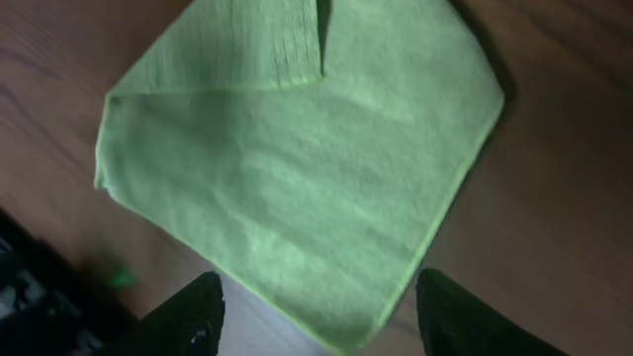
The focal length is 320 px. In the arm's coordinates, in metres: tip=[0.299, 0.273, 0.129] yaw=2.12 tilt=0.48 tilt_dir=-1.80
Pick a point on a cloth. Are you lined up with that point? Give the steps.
Cloth: at (302, 112)
Where the gripper would land: (382, 208)
Error right in the picture: about -0.060 m
Error up in the picture: about 0.068 m
Picture right, in the arm's axes = (cos(yaw), sin(yaw)) = (cos(2.12), sin(2.12)) = (-0.522, 0.853)
Picture up, in the arm's axes = (-sin(yaw), cos(yaw)) = (-0.853, -0.522)
Move = error right * picture right + error up * picture up = -0.060 * (-0.522, 0.853) + 0.068 * (-0.853, -0.522) = (-0.027, -0.087) m
Target = tip + move = (0.299, 0.273) + (-0.027, -0.087) = (0.272, 0.186) m
Distance to move = sqrt((-0.027)^2 + (-0.087)^2) = 0.091 m
Lined up (within 0.02 m)? 0.091 >= 0.02, so no
